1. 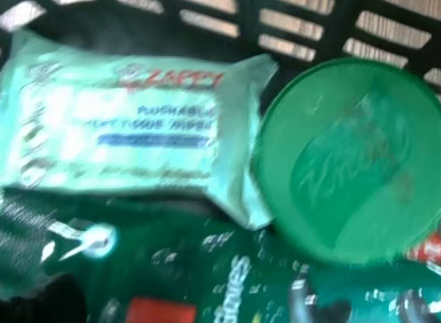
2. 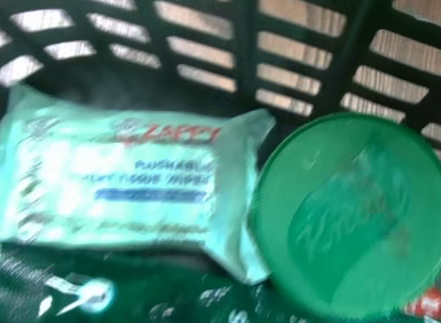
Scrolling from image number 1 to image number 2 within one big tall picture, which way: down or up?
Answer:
up
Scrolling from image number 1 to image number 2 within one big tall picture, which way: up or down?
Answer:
up
